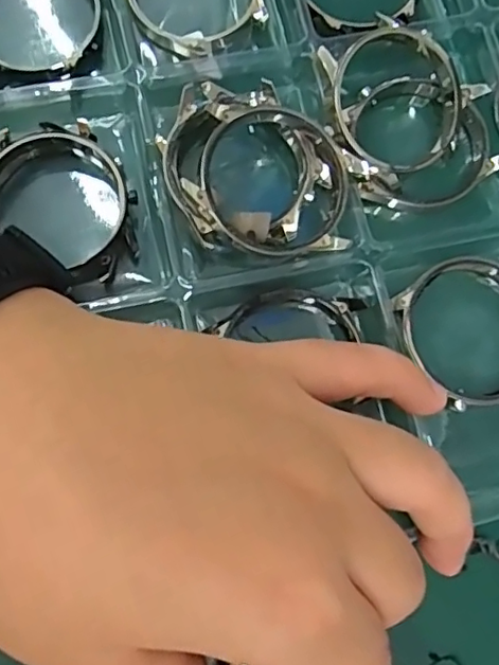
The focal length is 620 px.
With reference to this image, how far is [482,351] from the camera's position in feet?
0.680

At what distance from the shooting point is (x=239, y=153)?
21.8 cm

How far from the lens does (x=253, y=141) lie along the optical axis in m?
0.216

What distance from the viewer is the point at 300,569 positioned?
12.1 cm

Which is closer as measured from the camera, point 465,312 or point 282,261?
point 282,261

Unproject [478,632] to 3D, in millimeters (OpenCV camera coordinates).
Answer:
(66, 87, 196)

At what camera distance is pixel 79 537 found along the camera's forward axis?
11.4cm

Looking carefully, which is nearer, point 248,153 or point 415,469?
point 415,469

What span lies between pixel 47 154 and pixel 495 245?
153 mm

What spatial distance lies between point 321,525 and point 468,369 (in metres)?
0.100

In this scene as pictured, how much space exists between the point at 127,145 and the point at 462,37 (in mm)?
122

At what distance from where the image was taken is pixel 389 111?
213mm

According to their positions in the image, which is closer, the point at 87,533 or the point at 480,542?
the point at 87,533

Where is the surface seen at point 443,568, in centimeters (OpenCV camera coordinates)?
(5.3, 6.4, 18.3)

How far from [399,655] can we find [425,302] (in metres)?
0.106

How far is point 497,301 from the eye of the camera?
0.686ft

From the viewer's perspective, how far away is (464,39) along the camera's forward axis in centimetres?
21.4

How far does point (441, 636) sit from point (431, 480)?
68 millimetres

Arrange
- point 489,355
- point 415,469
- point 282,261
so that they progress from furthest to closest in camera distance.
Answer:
1. point 489,355
2. point 282,261
3. point 415,469

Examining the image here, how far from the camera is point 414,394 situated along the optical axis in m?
0.179

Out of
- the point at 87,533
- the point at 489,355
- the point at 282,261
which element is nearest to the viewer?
the point at 87,533

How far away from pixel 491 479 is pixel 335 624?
0.098 meters

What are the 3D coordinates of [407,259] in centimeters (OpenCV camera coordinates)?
(5.2, -2.5, 21.0)
